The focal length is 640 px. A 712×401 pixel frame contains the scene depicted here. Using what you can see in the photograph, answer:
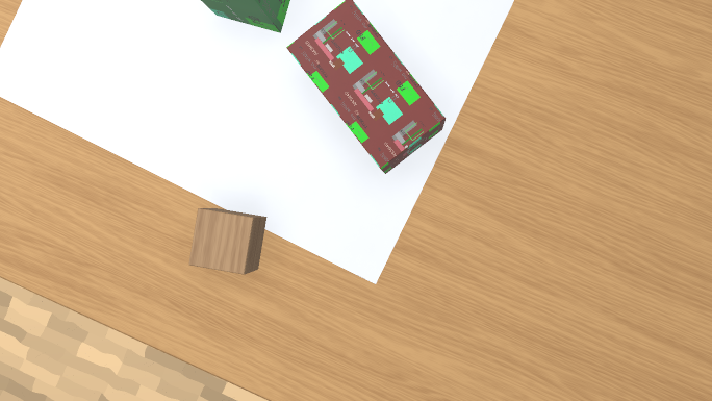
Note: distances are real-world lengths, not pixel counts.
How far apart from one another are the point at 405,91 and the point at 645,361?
1.062 ft

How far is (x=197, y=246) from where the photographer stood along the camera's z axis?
557 mm

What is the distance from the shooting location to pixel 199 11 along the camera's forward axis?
611 millimetres

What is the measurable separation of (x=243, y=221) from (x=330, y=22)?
7.19 inches

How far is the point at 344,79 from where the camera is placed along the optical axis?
51.9 centimetres

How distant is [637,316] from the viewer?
56.9cm

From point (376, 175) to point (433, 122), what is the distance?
10.0cm

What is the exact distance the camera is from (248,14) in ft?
1.85

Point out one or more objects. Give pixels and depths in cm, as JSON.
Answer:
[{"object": "box", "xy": [367, 85], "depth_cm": 51.7}, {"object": "cube", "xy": [227, 241], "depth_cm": 55.5}]

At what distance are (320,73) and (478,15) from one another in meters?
0.17

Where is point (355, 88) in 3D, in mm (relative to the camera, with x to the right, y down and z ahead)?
(0, -91, 518)

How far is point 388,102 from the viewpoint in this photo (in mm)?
515

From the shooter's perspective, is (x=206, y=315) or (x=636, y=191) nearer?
(x=636, y=191)

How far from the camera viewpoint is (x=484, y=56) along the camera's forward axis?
23.00 inches

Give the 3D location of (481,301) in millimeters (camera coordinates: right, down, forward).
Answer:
(114, 92, 583)

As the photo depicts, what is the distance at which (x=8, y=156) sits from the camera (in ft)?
2.06
